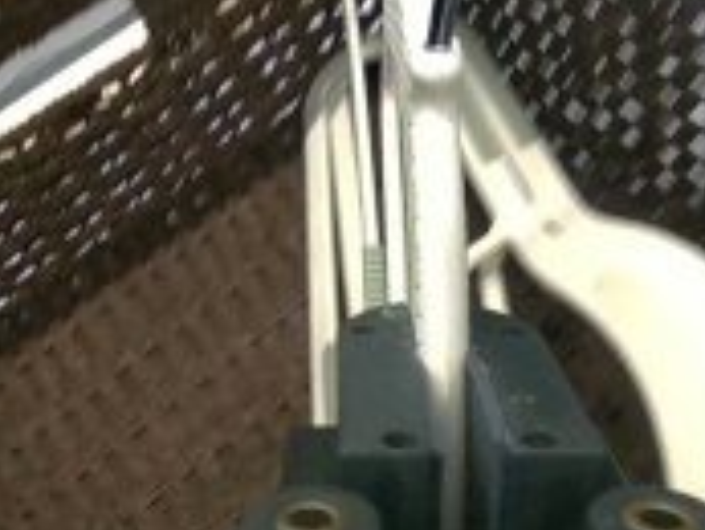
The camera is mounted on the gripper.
pixel (x=429, y=364) camera distance (millimeters): 103
pixel (x=38, y=360) camera distance (millimeters): 327
pixel (x=120, y=474) camera distance (millimeters): 291
pixel (x=10, y=434) camera distance (millimeters): 311
pixel (x=328, y=71) camera distance (millimeters): 358
pixel (x=275, y=218) camera distance (millimeters): 337
